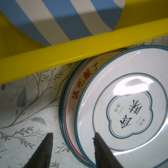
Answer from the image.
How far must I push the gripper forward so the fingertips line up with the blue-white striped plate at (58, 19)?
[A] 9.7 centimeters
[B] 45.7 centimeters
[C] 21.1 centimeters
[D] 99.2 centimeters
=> A
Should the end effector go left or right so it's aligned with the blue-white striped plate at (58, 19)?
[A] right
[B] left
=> B
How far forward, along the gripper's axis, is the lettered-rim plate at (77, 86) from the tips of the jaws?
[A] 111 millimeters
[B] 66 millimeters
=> B
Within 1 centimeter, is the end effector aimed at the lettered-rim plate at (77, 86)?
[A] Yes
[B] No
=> B
